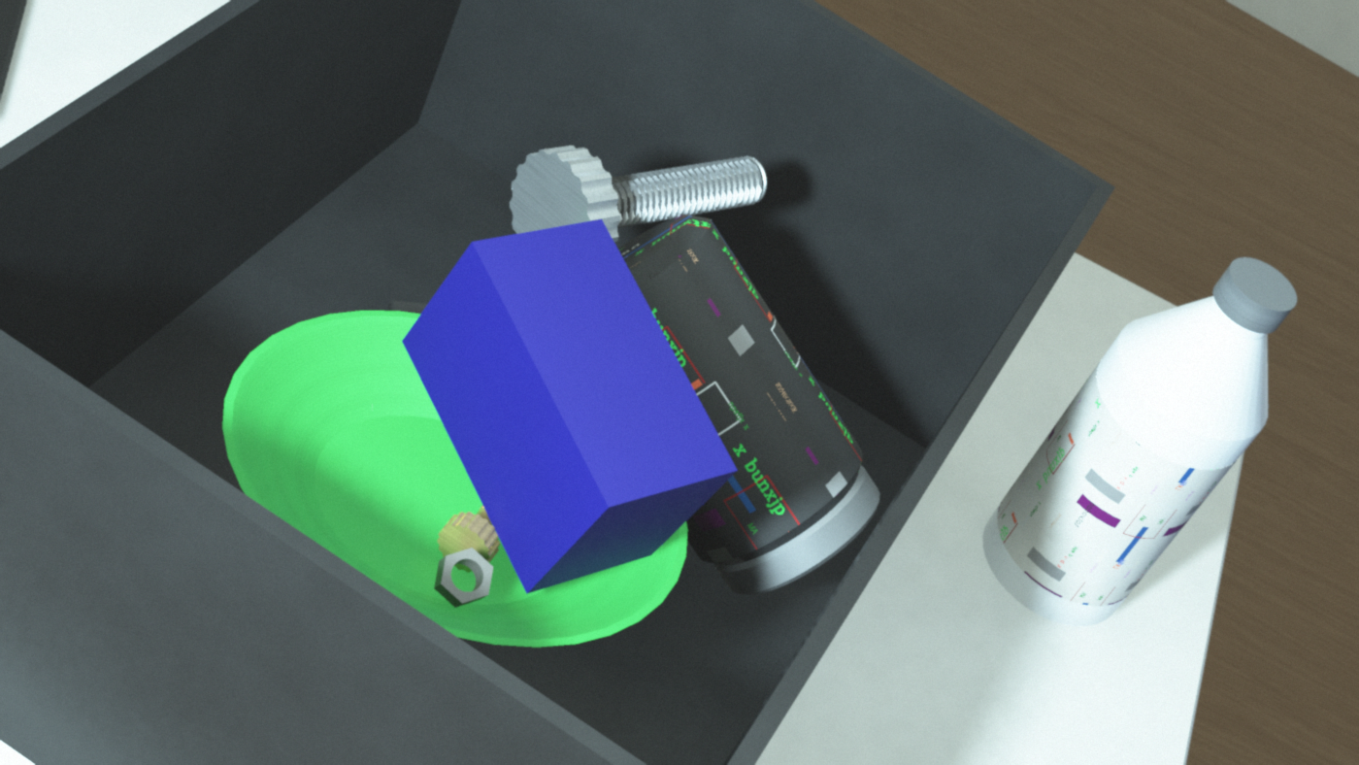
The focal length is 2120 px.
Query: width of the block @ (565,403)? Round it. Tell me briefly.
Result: It measures about 0.08 metres.
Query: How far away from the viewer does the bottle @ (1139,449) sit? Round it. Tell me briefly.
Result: 0.87 metres, roughly.
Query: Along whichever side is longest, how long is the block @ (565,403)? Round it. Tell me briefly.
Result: Maybe 0.12 metres.
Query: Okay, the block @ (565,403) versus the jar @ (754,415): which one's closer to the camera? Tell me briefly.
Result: The block is closer to the camera.
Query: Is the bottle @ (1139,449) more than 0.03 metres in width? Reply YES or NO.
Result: YES
